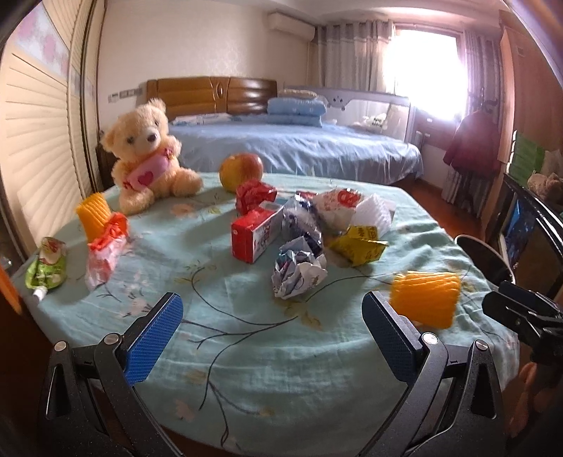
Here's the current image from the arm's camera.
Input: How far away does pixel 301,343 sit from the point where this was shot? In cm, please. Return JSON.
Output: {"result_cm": 17.6}
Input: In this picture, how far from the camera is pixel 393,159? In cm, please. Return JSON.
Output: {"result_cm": 112.5}
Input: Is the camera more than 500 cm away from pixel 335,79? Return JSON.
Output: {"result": false}
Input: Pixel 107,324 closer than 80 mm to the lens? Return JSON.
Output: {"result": false}
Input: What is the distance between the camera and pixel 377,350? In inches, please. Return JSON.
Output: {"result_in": 6.4}
